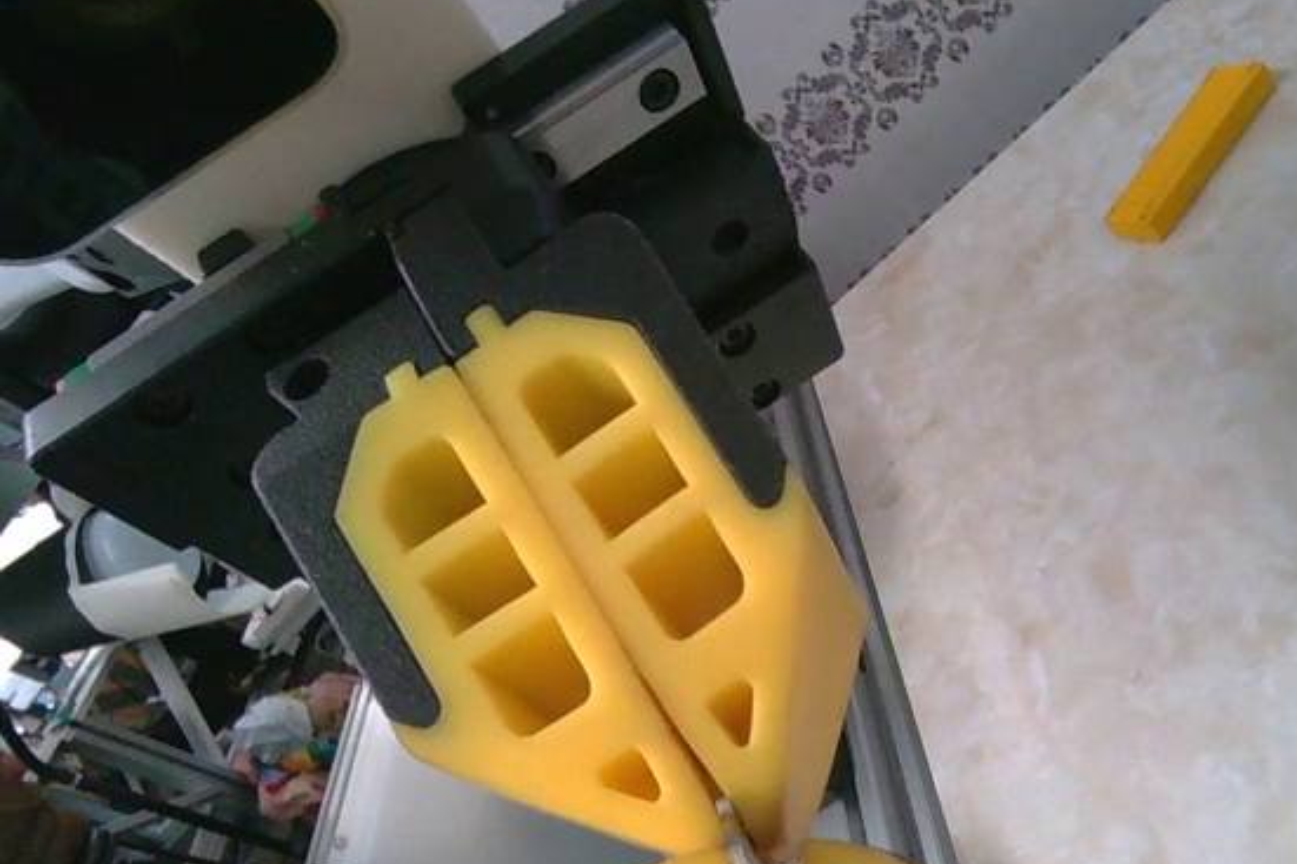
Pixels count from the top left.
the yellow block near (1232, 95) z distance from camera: 42.2 centimeters
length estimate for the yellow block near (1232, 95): 9.7 centimeters
